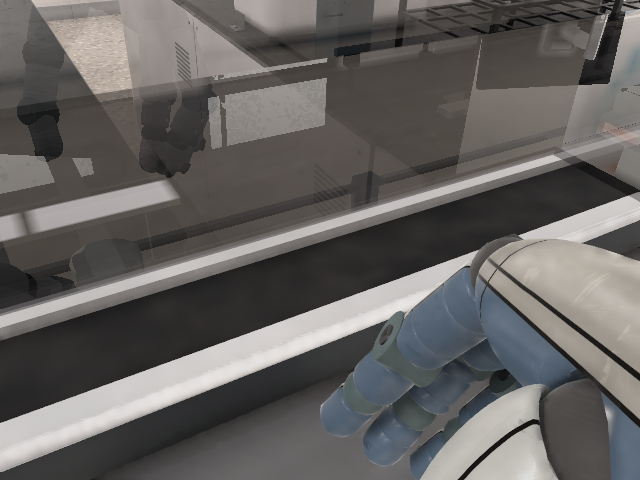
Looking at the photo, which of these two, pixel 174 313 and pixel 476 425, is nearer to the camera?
pixel 476 425

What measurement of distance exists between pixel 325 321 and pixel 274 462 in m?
0.106

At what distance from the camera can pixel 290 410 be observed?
0.454 m

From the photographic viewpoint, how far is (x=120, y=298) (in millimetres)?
468

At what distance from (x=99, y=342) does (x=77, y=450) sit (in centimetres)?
8.2

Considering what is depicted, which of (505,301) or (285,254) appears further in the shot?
(285,254)

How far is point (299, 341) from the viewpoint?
13.89 inches

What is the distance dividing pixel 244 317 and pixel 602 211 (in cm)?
37.5

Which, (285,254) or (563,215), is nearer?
(285,254)

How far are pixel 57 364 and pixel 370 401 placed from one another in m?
0.319

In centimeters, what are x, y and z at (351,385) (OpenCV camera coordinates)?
(0.9, 4.3, 17.5)

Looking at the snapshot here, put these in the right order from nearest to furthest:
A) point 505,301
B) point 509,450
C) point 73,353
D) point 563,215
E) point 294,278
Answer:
point 509,450, point 505,301, point 73,353, point 294,278, point 563,215

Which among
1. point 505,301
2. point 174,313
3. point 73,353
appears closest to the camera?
point 505,301

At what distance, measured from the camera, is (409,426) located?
181 mm

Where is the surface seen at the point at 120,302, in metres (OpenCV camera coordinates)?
(-0.159, 0.050, 0.470)

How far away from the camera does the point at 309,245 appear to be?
542mm

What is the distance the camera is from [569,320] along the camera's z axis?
8.7 cm

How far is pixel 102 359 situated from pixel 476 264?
1.163 ft

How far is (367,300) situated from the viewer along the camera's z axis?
18.38 inches

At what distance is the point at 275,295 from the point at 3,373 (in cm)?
20.3

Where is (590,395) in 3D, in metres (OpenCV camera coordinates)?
(0.035, 0.020, 0.077)

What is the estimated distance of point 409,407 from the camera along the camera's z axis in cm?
18.0

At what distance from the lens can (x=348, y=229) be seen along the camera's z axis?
55.9 cm
